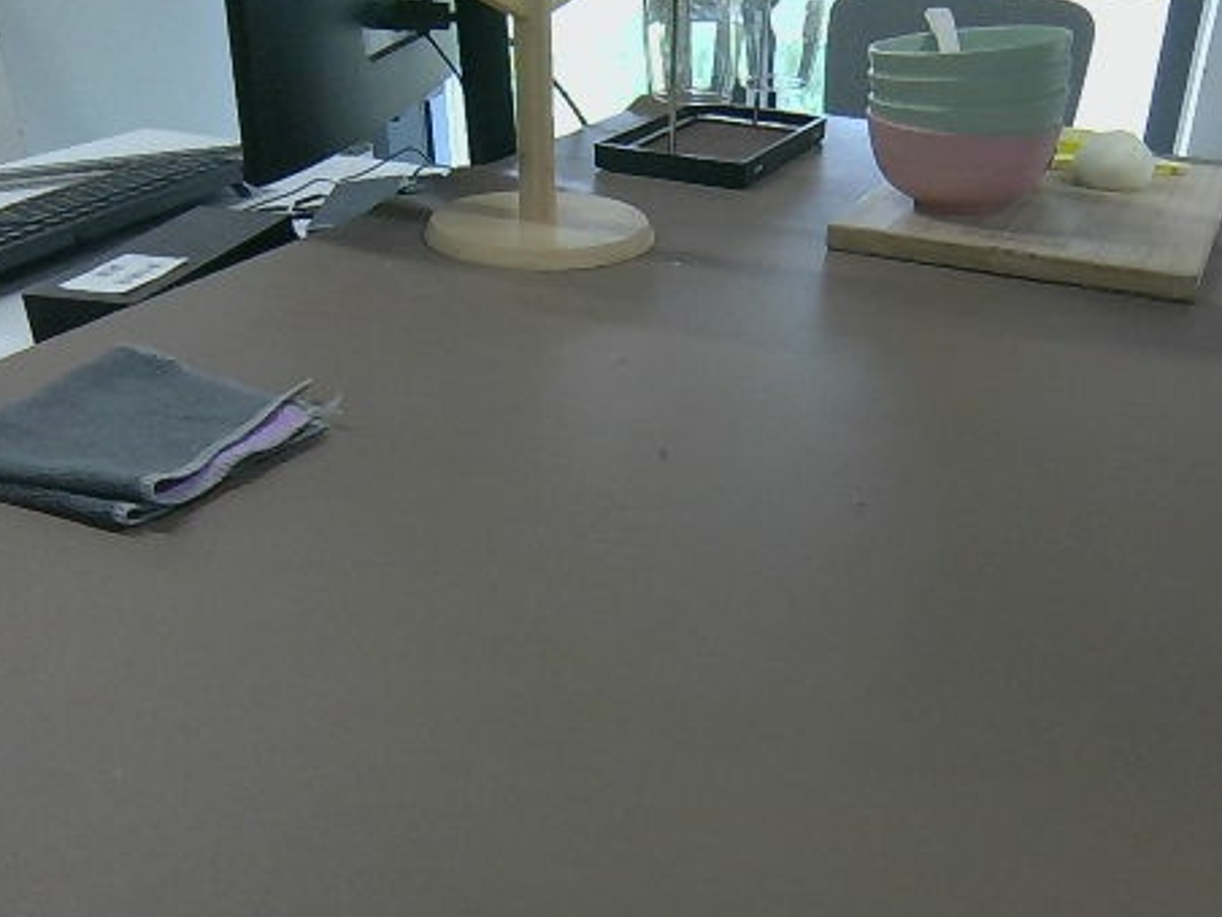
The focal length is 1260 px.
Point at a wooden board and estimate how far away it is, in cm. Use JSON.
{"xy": [1142, 242], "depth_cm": 82.0}
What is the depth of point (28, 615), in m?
0.435
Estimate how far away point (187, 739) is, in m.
0.380
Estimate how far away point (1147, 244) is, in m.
0.814
